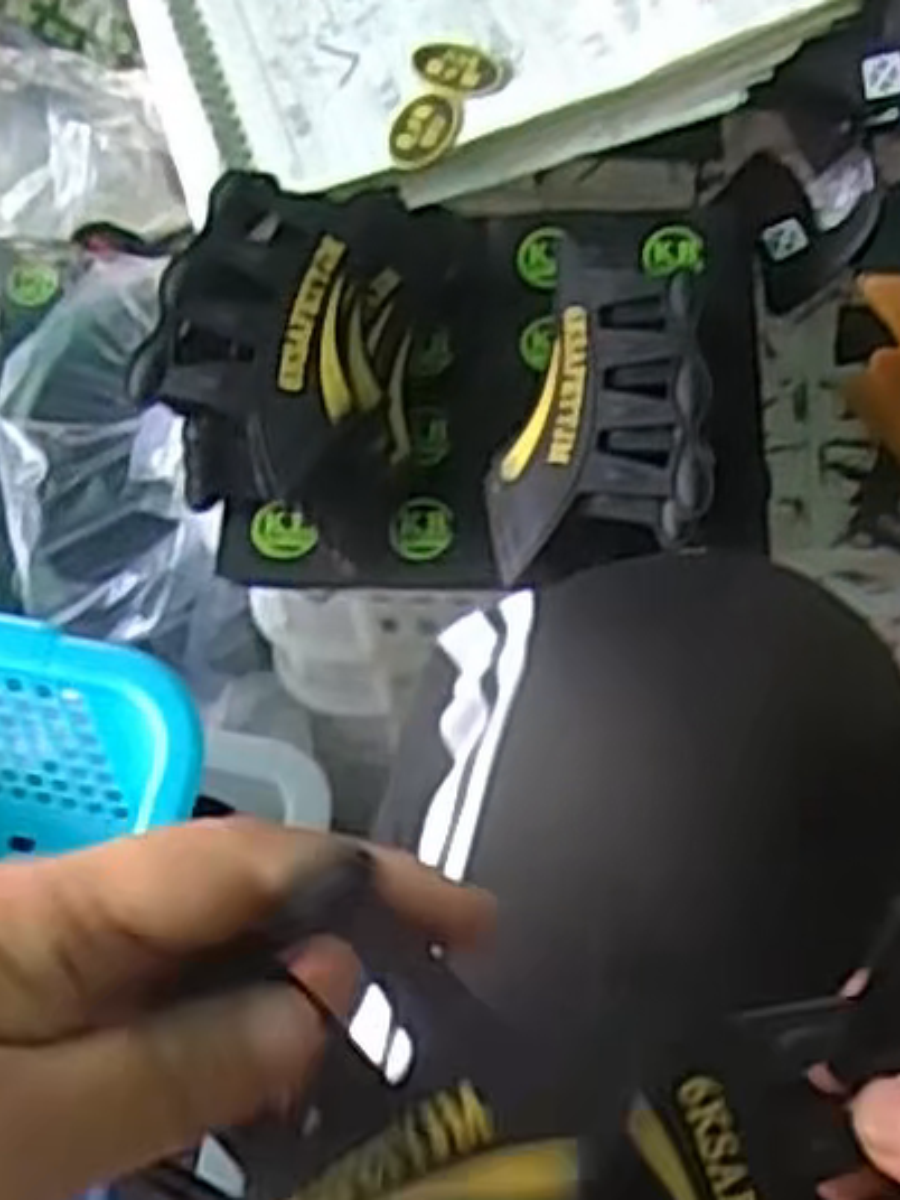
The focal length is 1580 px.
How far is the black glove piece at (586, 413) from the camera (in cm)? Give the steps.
Edges: (606, 256), (503, 587)
Physical span ≈ 11.9 cm
Span in pixels = √((606 − 503)² + (587 − 256)²) = 347 px
Distance from the camera = focal length × physical span ÷ span in pixels = 1580 × 11.9 ÷ 347 = 54.2 cm
